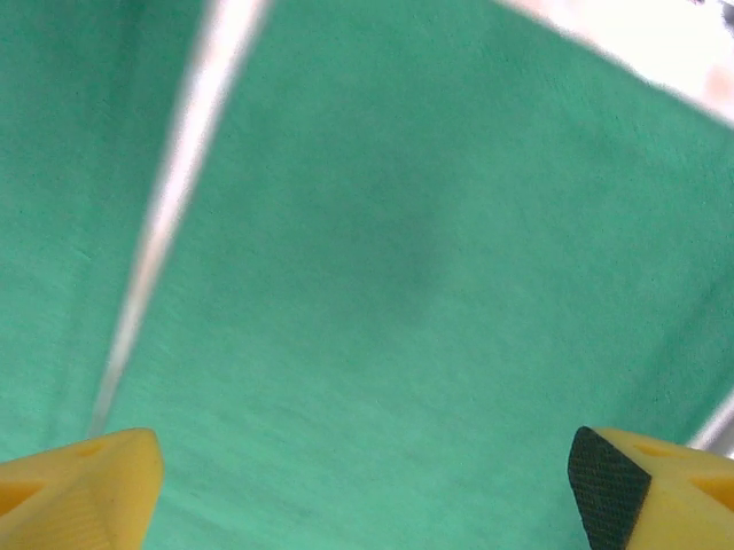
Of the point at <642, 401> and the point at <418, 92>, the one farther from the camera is the point at <642, 401>.
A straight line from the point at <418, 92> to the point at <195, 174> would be 8.4 centimetres long.
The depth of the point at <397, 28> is 14.6 centimetres.
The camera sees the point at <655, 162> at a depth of 15.7 centimetres.
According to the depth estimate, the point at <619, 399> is 18.3 centimetres from the camera.
